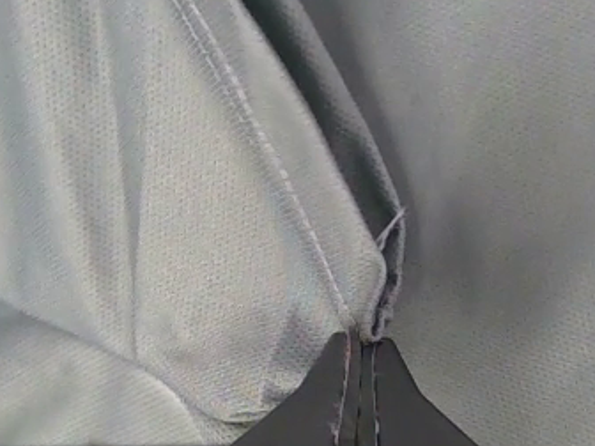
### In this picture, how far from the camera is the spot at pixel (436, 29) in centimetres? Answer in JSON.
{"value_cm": 16}

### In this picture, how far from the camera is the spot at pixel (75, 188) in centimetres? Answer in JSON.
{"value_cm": 19}

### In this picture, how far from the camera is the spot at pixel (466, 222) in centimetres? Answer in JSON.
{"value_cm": 16}

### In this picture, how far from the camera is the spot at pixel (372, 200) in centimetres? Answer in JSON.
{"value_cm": 16}

